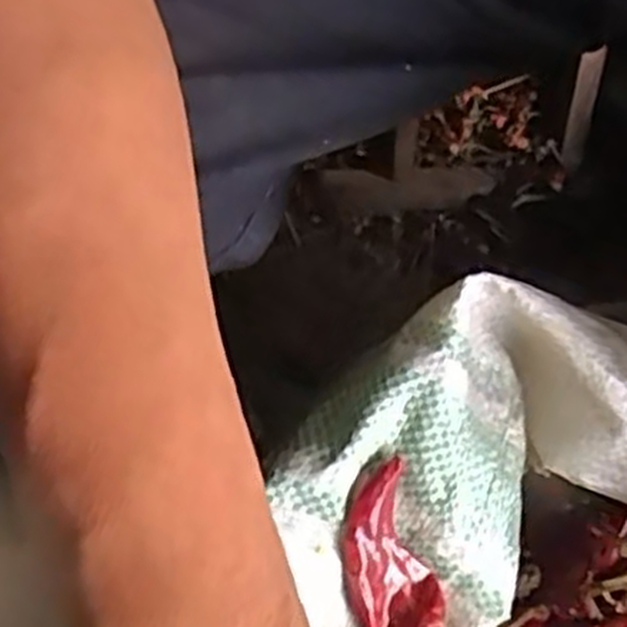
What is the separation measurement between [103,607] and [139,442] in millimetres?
36

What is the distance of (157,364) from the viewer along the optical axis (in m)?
0.224

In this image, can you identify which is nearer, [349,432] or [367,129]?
[349,432]

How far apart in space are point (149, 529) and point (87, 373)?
0.039m

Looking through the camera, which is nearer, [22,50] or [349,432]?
[22,50]

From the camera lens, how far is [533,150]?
2.623 ft

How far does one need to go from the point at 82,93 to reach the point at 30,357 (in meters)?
0.070

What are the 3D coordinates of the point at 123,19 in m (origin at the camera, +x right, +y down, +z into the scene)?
(-0.054, -0.083, 0.263)

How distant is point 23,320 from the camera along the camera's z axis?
0.220 m

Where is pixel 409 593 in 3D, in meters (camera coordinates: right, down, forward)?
(0.037, 0.108, 0.376)

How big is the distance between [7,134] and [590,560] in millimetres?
313

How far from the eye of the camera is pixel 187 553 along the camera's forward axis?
0.671ft

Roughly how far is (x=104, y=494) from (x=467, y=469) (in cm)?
19.8

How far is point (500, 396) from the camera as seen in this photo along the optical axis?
1.267ft

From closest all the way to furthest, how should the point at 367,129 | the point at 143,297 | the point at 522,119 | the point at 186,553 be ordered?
the point at 186,553 → the point at 143,297 → the point at 367,129 → the point at 522,119

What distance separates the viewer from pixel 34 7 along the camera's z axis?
0.240 m

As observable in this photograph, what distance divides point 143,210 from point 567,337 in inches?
7.61

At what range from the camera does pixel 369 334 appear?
2.600 ft

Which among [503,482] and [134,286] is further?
[503,482]

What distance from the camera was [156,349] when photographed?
0.741ft

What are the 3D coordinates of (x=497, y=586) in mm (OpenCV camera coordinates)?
(71, 105, 377)

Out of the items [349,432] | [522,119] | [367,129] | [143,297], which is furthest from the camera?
[522,119]

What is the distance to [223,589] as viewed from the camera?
0.205m
